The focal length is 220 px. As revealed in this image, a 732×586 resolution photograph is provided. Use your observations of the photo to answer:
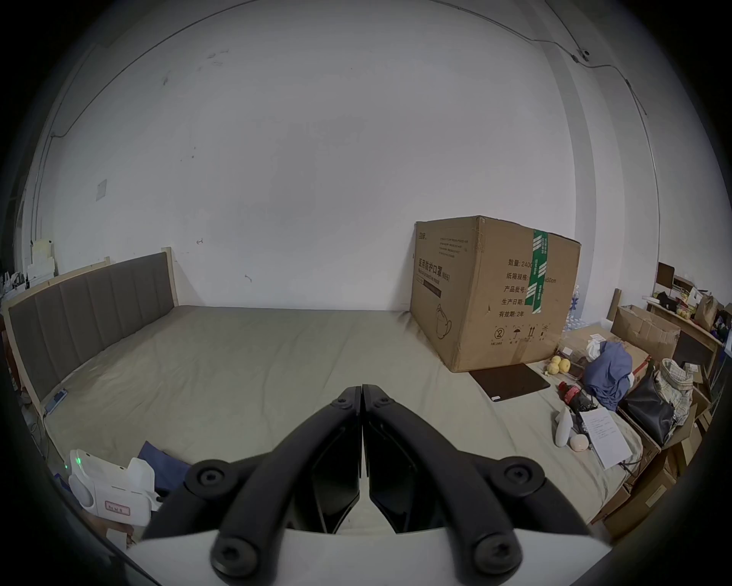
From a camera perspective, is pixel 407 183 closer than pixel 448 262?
No

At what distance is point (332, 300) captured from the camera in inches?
46.84

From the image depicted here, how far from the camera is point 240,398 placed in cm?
47.2

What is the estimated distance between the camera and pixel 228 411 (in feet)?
1.370

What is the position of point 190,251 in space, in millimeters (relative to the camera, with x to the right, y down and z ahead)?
(-1075, -259, 1024)

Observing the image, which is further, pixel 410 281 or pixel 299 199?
pixel 410 281

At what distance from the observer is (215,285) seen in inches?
43.30

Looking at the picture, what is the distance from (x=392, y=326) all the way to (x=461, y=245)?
0.509m

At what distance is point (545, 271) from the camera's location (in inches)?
22.53

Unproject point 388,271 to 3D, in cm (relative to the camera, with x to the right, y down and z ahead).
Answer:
(12.1, -12.1, 117.4)

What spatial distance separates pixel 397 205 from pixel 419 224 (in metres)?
0.151

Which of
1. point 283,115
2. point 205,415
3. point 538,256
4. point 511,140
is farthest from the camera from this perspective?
point 511,140

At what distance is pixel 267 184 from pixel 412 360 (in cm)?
109.7

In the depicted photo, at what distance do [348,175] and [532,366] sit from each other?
121.0cm

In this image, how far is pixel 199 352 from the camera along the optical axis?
2.081 feet

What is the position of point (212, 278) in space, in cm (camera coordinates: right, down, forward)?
(-91.8, -8.9, 108.7)

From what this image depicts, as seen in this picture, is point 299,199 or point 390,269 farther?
point 390,269

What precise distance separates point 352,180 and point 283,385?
0.982 m

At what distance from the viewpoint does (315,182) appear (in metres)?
1.008

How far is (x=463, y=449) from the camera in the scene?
1.189 ft

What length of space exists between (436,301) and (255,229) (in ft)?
3.213

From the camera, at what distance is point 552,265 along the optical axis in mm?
569

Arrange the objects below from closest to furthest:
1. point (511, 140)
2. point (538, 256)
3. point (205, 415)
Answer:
point (205, 415) → point (538, 256) → point (511, 140)
